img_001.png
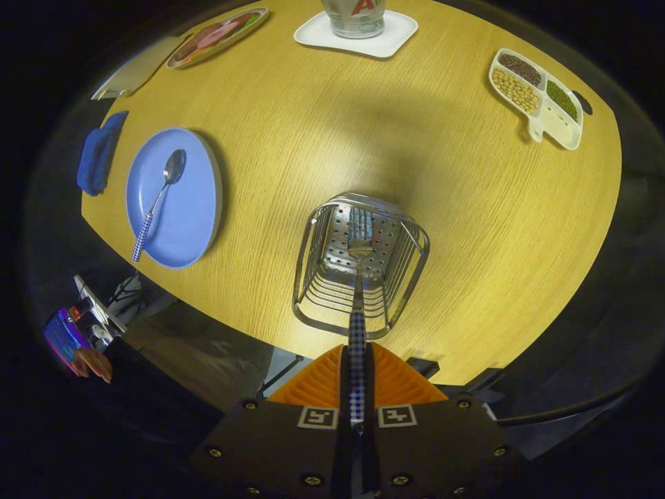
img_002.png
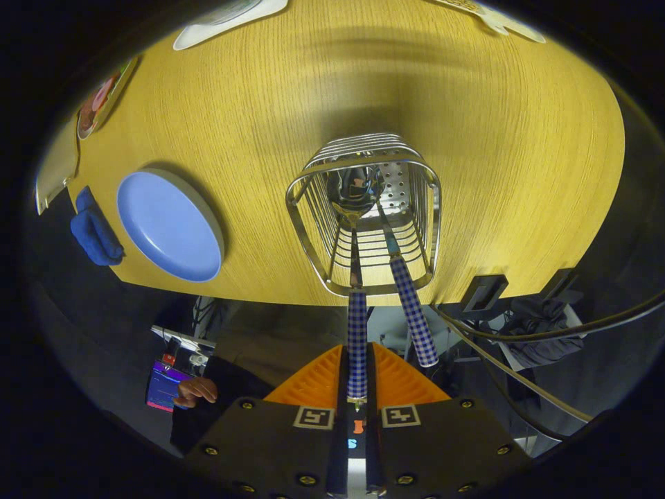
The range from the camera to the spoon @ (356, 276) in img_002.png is 5.9 in.
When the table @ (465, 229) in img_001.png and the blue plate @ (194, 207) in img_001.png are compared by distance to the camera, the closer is the table.
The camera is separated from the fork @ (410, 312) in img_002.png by 4.7 in.
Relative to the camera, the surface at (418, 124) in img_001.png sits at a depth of 7.2 in.
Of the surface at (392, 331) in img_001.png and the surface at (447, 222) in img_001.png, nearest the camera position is the surface at (447, 222) in img_001.png.
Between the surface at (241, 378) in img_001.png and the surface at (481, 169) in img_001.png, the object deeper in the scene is the surface at (241, 378) in img_001.png.
